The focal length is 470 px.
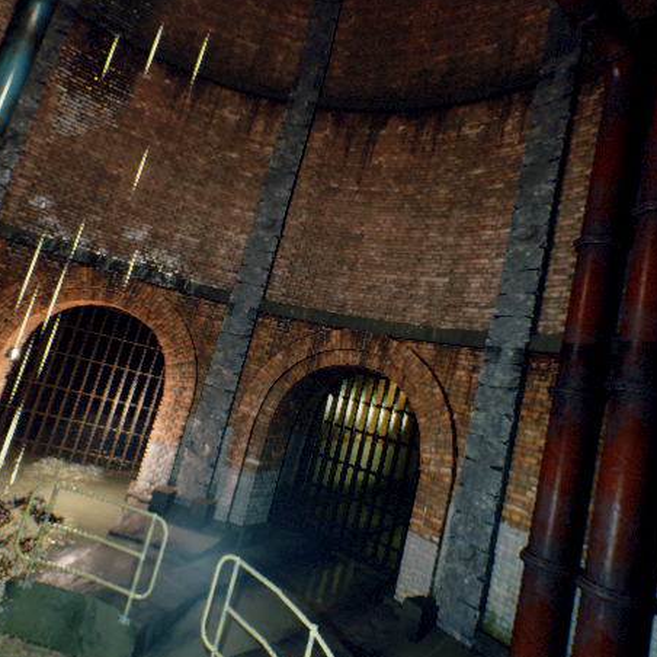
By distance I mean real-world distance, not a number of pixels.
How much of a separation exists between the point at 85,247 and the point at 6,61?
3.64m

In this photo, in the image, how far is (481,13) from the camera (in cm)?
957

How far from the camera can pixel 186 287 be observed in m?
10.1

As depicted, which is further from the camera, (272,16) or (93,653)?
(272,16)

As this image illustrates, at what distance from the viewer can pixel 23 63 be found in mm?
8637

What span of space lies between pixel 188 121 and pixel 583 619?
36.9 feet

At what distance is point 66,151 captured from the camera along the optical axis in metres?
9.55

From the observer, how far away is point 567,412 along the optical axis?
19.4 ft

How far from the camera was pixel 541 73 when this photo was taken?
27.3 feet

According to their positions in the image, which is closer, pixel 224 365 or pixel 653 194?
pixel 653 194

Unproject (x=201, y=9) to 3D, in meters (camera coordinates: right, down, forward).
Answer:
(-3.00, -7.52, 10.69)

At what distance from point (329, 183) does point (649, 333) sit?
7059 millimetres

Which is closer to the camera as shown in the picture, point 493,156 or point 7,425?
point 493,156

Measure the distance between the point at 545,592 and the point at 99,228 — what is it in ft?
32.9

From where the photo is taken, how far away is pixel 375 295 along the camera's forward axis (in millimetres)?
9402

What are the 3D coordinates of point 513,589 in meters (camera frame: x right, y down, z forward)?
(2.50, 3.52, 6.45)

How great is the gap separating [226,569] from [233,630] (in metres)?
1.61

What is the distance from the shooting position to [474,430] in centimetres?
735

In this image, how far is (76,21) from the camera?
9.59 meters

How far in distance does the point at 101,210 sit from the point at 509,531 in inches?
384

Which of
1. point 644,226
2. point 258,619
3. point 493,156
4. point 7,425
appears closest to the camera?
point 644,226

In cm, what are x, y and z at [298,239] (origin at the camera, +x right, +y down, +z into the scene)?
(-68, -200, 1026)

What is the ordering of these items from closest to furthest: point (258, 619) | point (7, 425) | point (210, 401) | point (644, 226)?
point (644, 226), point (258, 619), point (210, 401), point (7, 425)
